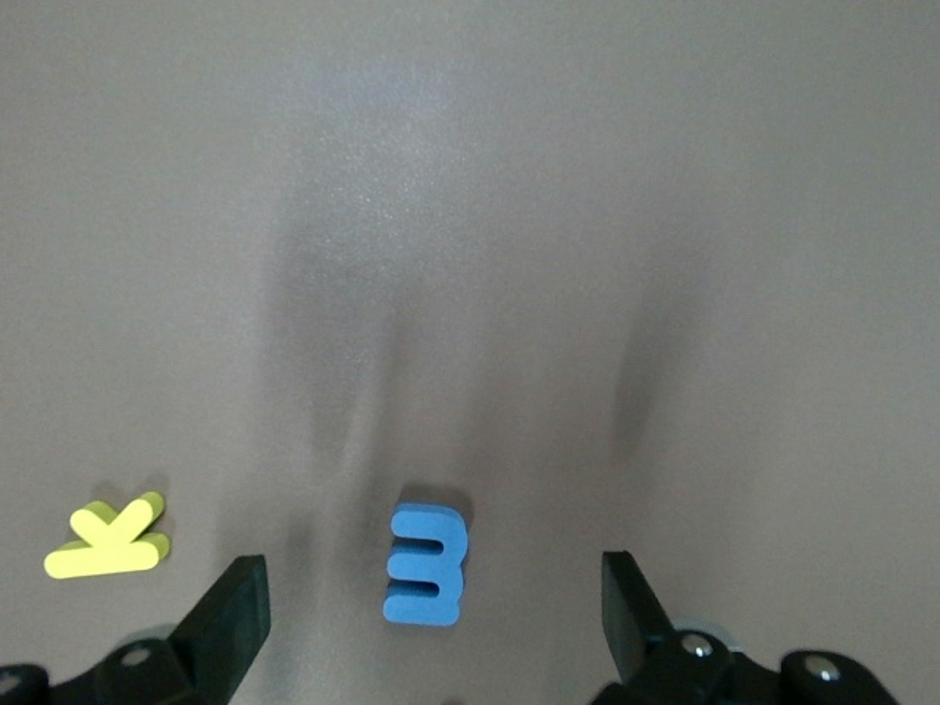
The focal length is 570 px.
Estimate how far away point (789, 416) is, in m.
0.183
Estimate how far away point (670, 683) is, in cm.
9.3
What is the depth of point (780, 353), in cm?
18.1
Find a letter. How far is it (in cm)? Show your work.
Location: (429, 566)
Edges: (420, 624), (432, 504)
Apparent span = √((432 - 420)² + (624 - 504)²) = 121 px
Real span ≈ 3.8 cm
Distance = focal length · real span / apparent span = 570 · 3.8 / 121 = 17.9 cm
